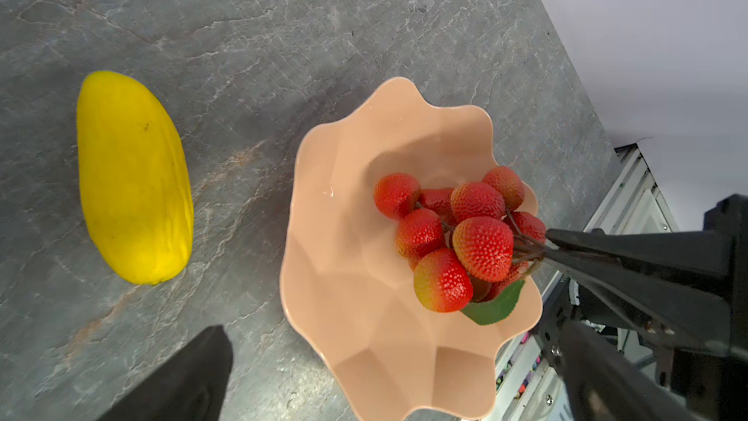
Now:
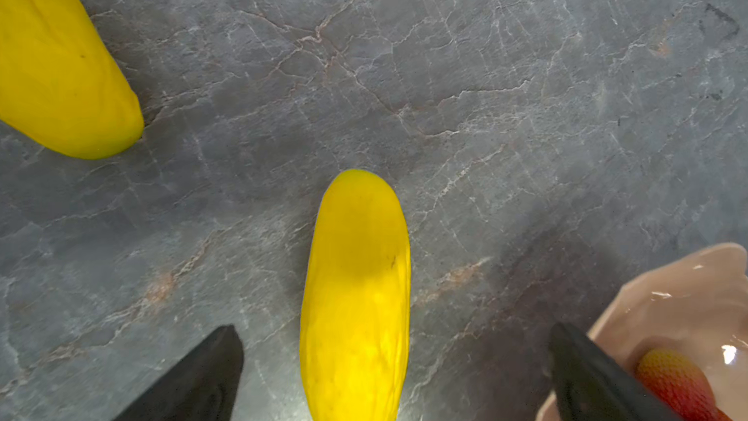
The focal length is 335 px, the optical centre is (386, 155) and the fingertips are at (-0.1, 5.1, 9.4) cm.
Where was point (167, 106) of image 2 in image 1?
out of view
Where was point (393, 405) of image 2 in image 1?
[180, 233]
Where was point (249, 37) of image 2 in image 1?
out of view
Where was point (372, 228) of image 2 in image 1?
[122, 107]
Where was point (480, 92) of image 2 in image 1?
[231, 21]
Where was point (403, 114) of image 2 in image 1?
[161, 44]
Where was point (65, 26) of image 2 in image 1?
out of view
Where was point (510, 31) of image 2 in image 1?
out of view
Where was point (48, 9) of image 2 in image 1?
out of view
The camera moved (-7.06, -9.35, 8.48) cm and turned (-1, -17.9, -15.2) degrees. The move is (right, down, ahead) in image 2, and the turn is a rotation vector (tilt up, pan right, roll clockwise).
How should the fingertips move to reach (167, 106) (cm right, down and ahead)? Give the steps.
Same point in image 1: out of view, so can't triangulate
Depth ≈ 17.8 cm
Right of the camera = (x − centre x) × depth / focal length = (167 − 386) × 17.8 / 335 = -11.6 cm
Down from the camera = (y − centre y) × depth / focal length = (106 − 155) × 17.8 / 335 = -2.6 cm
From the fingertips = (right, down, depth) − fingertips = (-11.6, -2.6, 17.8) − (-0.1, 5.1, 9.4) = (-11.5, -7.7, 8.4) cm
Would closing now pinch that exact spot? no
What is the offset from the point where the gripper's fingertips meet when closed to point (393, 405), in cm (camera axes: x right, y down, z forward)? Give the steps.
Same point in image 1: (180, 233)
Lens distortion: small
Corrected for the turn = (180, 233) rotated by (1, 17.9, 15.2) degrees = (294, 181)
Disparity in y = 181 − 405 = -224 px
Pixels from centre = 181 − 155 = 26 px
Depth = (focal length × move down − pixels from centre × move ahead) / disparity = (335 × (-9.35) − 26 × 8.48) / (-224) = (-3132.25 − 220.48) / (-224) = -3352.73 / (-224) = 15.0 cm
Right of the camera ≈ 0.3 cm
Down from the camera ≈ 10.5 cm
From the fingertips = (right, down, depth) − fingertips = (0.3, 10.5, 15.0) − (-0.1, 5.1, 9.4) = (0.4, 5.4, 5.6) cm
Would closing now pinch that exact spot? no
